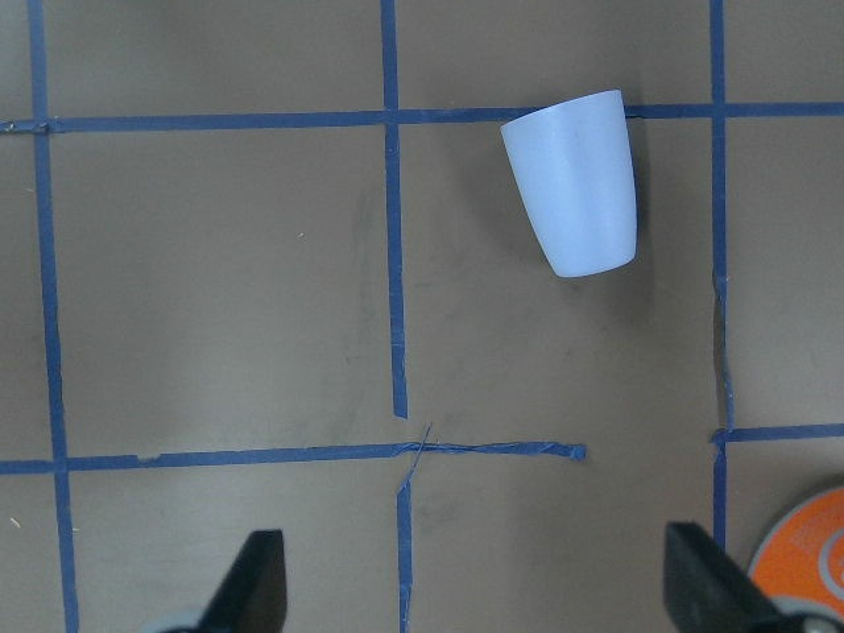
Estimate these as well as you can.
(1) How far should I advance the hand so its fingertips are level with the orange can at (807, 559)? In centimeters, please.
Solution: About 25 centimeters along the axis.
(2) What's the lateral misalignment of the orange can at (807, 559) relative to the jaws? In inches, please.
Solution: 10 inches right.
